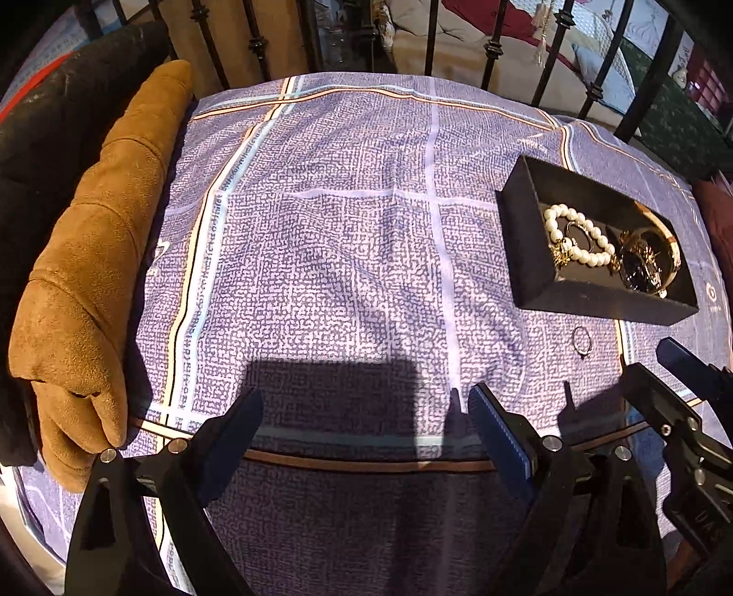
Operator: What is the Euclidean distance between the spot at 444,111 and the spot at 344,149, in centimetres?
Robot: around 11.9 cm
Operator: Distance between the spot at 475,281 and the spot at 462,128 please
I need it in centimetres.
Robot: around 15.7 cm
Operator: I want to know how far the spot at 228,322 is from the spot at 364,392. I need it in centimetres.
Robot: around 8.6 cm
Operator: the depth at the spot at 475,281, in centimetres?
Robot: around 15.3 cm
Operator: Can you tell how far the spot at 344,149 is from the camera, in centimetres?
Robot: around 19.2 cm
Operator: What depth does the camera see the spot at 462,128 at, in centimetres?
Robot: around 20.4 cm
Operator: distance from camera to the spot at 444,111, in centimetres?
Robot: around 21.7 cm
